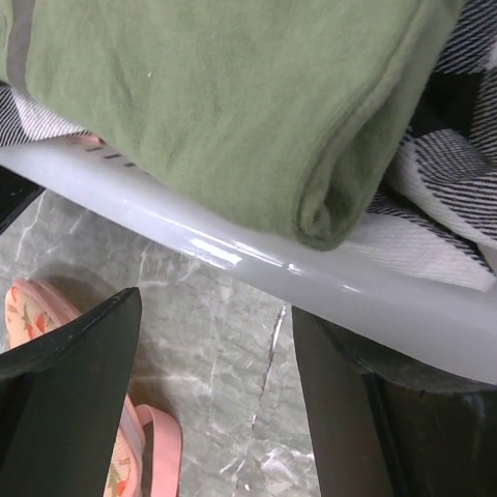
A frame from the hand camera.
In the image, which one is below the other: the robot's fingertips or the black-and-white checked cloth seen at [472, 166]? the robot's fingertips
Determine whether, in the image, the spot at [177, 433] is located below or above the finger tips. below
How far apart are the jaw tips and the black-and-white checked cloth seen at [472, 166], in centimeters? 9.6 centimeters
